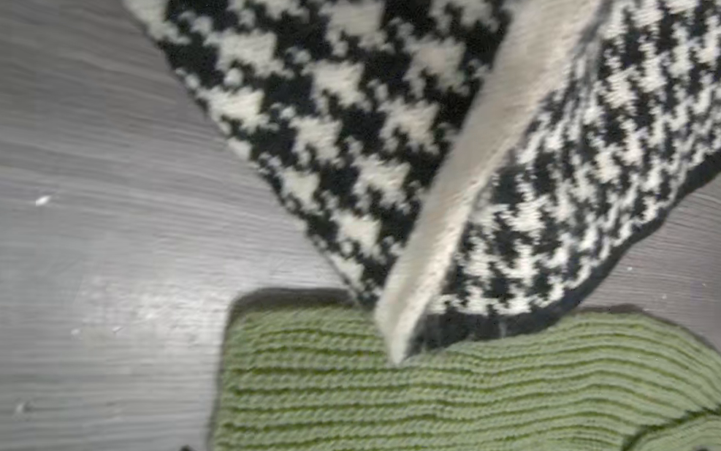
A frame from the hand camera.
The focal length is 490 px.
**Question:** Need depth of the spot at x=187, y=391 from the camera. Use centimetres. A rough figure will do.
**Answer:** 20

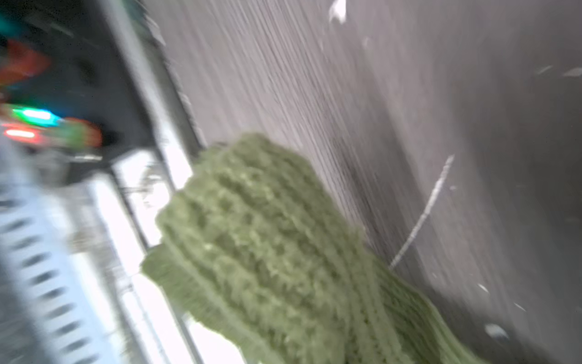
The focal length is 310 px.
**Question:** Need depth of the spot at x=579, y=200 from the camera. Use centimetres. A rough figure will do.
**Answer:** 14

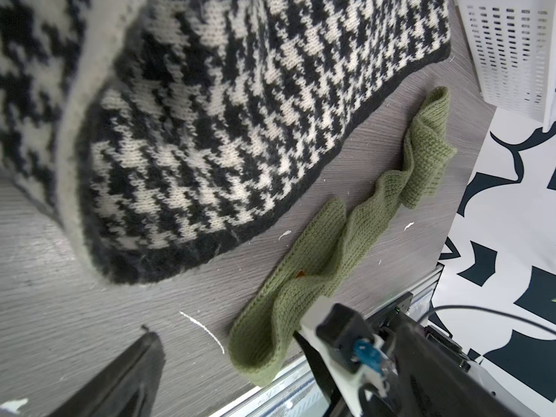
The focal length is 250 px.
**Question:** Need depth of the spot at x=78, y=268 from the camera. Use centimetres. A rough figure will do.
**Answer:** 14

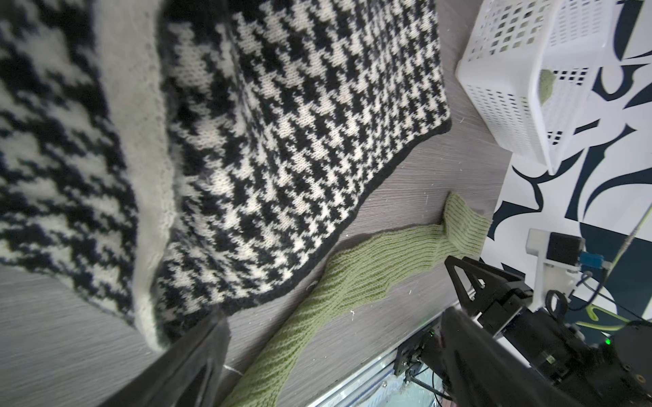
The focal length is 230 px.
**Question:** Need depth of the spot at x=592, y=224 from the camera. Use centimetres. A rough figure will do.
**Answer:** 52

